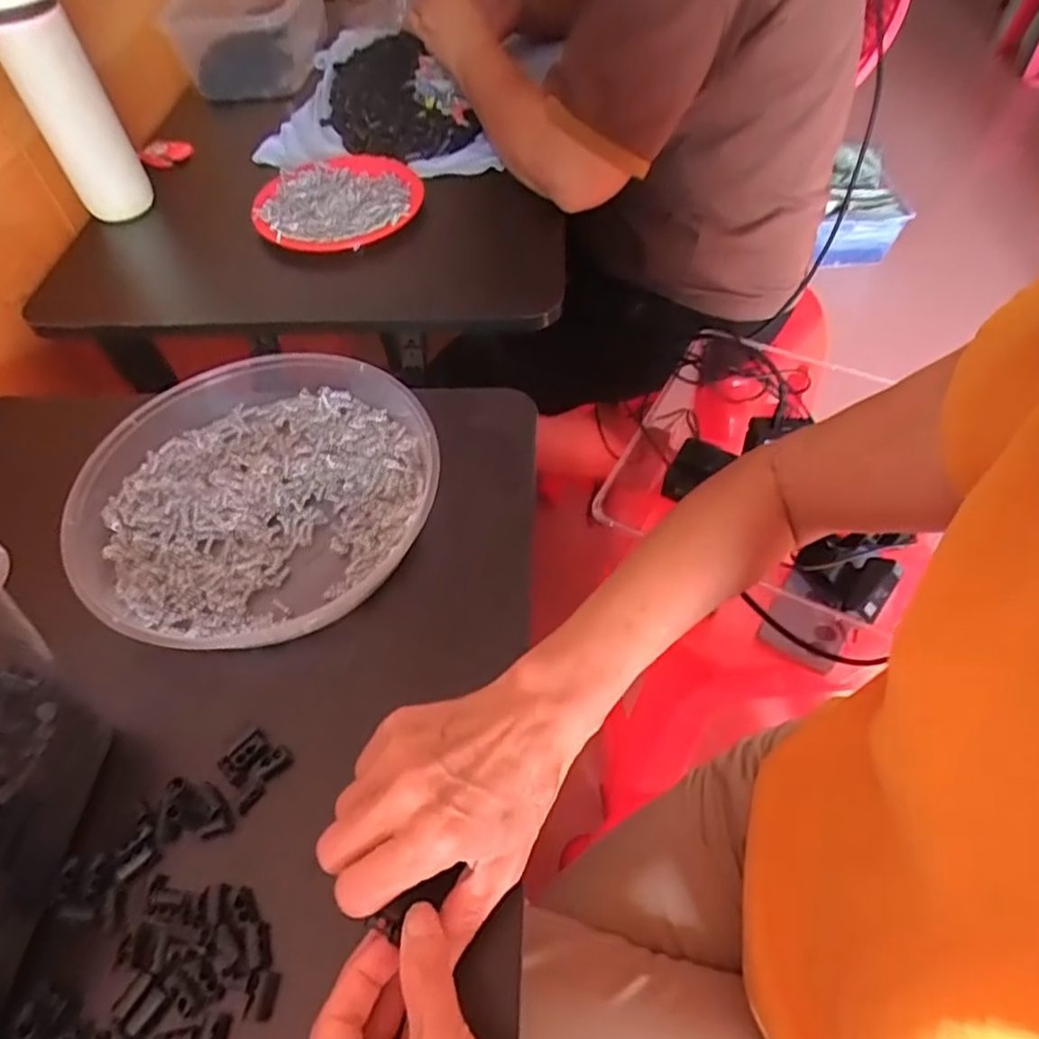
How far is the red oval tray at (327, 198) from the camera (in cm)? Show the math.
Edges: (252, 223), (423, 184)
Real span ≈ 17.6 cm
Apparent span = √((423 − 252)² + (223 − 184)²) = 175 px
Focal length ≈ 680 px
Distance = focal length × real span / apparent span = 680 × 17.6 / 175 = 68.4 cm
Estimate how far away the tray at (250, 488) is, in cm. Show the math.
Edges: (66, 500), (434, 500)
Real span ≈ 24.5 cm
Apparent span = 434 − 66 = 368 px
Distance = focal length × real span / apparent span = 680 × 24.5 / 368 = 45.3 cm
